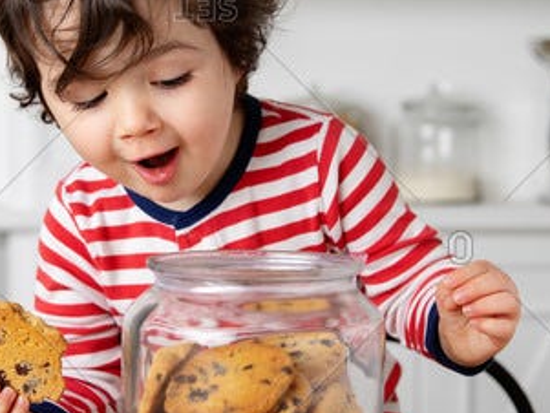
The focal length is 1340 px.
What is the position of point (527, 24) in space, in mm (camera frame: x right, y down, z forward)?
(496, -358, 2657)

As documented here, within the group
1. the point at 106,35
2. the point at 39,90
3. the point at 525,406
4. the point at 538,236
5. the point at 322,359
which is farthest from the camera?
the point at 538,236

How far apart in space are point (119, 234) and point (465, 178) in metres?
1.43

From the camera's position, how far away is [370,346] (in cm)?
85

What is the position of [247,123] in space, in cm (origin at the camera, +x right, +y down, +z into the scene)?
(-3, -8, 128)

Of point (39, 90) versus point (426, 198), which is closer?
point (39, 90)

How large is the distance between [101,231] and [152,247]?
0.17ft

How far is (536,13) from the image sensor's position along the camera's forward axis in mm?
2656

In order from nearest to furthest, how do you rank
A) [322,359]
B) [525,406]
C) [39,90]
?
[322,359]
[39,90]
[525,406]

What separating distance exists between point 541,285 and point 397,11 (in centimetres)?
60

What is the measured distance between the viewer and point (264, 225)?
1256 millimetres

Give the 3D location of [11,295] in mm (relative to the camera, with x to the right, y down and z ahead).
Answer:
(-486, 164, 2463)

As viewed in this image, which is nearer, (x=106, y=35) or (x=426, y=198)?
(x=106, y=35)

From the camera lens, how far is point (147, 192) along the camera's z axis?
111cm

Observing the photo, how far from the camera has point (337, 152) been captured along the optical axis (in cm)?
128

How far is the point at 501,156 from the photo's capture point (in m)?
2.68

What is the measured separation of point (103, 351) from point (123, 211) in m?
0.13

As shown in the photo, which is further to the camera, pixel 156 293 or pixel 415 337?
pixel 415 337

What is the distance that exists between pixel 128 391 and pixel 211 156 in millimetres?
269

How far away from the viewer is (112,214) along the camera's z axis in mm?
1252

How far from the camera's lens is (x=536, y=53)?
2558 mm

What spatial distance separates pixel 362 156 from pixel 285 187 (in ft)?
0.27

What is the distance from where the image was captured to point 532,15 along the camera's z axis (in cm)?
266
